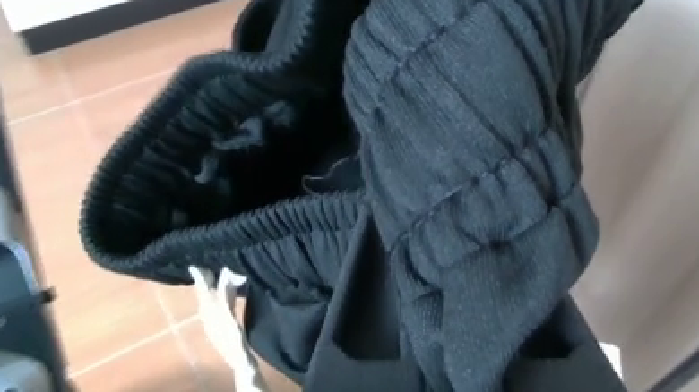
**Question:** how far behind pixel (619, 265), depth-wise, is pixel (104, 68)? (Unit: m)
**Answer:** 0.64

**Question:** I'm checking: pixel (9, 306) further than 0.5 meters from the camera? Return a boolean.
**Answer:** false

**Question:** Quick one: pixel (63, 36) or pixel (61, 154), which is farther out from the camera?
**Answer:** pixel (63, 36)

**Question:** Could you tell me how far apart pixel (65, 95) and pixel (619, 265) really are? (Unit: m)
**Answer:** 1.53

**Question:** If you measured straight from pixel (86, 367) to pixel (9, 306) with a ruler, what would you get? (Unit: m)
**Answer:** 0.93

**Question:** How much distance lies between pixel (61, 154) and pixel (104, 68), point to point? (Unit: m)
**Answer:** 0.35

